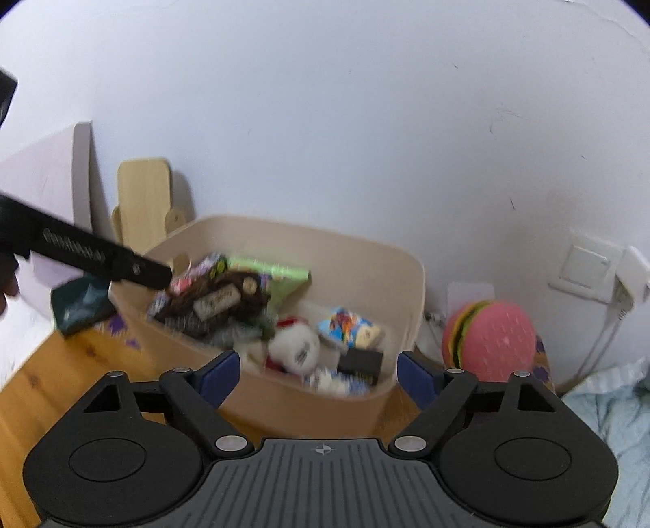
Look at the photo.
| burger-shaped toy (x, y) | (492,337) |
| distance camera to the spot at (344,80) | 10.8 in |
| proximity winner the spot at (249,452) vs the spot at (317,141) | the spot at (249,452) |
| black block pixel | (360,364) |
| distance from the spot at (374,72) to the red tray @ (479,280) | no red tray in view |
